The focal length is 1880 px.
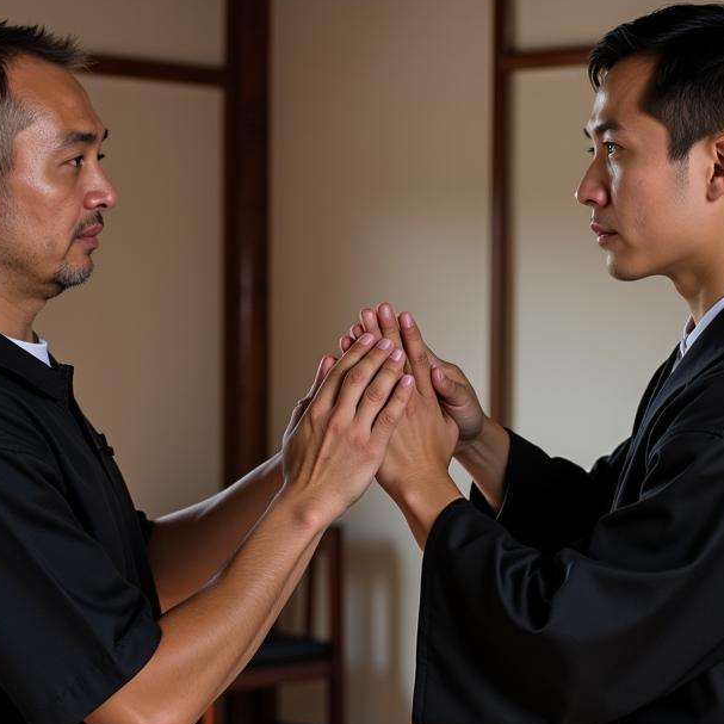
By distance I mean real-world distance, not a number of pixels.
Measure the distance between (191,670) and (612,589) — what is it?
1.43ft

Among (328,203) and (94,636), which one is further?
(328,203)

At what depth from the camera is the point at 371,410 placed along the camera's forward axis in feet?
7.06

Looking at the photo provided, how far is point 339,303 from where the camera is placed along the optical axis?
637 centimetres

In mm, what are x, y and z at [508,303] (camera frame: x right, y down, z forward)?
(460, -183, 5904)

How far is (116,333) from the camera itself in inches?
244

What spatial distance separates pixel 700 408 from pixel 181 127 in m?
4.59

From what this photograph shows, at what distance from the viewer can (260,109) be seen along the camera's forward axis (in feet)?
21.4

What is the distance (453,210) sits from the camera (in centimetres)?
605

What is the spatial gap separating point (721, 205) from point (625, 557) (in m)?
0.43

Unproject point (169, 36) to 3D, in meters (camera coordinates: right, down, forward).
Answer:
(-0.65, -1.10, 6.36)

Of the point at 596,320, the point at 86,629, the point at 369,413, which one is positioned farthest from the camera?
the point at 596,320

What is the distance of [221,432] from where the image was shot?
6514mm

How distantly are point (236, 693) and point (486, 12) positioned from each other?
242 centimetres

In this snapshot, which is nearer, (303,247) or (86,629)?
(86,629)

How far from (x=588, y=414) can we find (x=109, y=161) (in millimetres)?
1785

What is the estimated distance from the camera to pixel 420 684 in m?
2.06

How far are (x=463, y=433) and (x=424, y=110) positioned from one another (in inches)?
148

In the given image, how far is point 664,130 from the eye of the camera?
2.10 meters

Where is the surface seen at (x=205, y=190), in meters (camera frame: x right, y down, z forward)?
(-0.54, -0.59, 6.47)

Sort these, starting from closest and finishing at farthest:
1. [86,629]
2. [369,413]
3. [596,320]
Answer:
[86,629], [369,413], [596,320]

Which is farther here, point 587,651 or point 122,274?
point 122,274

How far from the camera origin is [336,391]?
2.17 metres
